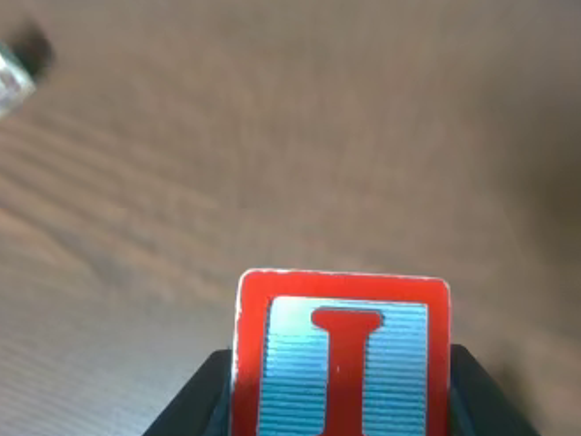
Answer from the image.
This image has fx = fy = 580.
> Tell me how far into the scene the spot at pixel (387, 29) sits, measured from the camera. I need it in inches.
11.4in
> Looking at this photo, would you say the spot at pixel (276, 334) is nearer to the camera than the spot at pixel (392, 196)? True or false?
true
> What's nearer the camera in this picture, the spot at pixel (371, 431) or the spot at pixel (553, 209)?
the spot at pixel (371, 431)
